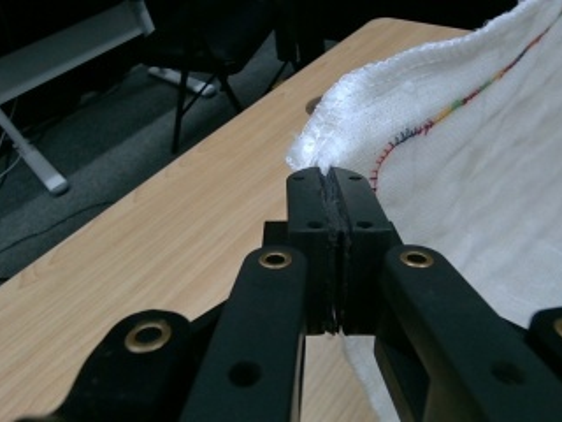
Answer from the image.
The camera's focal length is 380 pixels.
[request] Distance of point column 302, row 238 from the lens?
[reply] 8.1 cm.
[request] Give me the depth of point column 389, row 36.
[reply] 55.4 cm.
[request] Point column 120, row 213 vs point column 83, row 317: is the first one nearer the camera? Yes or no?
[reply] No.
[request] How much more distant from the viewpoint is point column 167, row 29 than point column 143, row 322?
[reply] 118.2 cm.
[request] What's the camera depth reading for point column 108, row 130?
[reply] 181.1 cm.
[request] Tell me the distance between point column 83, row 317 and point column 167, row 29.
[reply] 117.1 cm.
